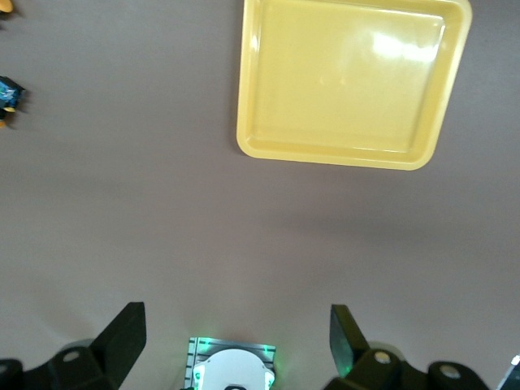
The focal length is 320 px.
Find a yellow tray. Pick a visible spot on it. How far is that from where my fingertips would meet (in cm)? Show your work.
Where the fingertips would meet: pixel (241, 310), depth ≈ 16.4 cm
Yellow tray: pixel (347, 80), depth ≈ 51.1 cm
Ahead = object depth − fingertip depth = 51.1 − 16.4 = 34.7 cm
Right of the fingertips ≈ 15.0 cm
Down from the fingertips ≈ -24.8 cm
Straight-line distance = √(ahead² + right² + down²) = √(34.7² + 15.0² + (-24.8)²) = 45.2 cm
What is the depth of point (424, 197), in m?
0.586
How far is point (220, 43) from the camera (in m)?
0.488
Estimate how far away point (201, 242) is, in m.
0.612
